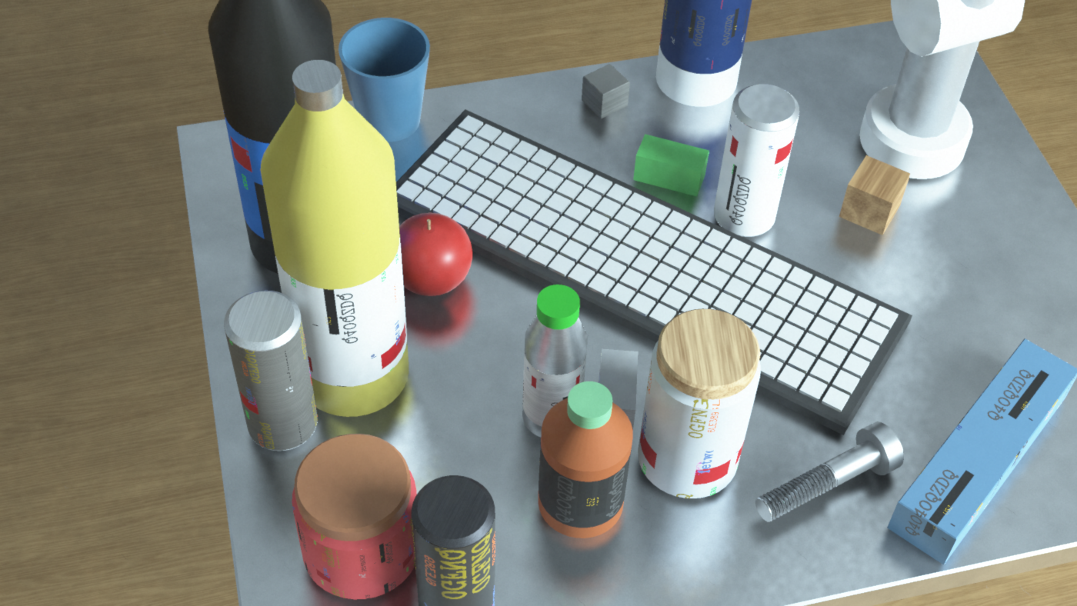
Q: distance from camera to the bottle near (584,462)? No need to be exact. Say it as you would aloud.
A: Ninety-nine centimetres.
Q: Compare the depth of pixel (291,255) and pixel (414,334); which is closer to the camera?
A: Pixel (291,255).
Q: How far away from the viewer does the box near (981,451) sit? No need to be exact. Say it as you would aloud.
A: One hundred eight centimetres.
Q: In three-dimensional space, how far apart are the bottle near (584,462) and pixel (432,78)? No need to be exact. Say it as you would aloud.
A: One hundred thirty-six centimetres.
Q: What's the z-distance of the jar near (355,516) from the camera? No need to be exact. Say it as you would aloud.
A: Ninety-six centimetres.
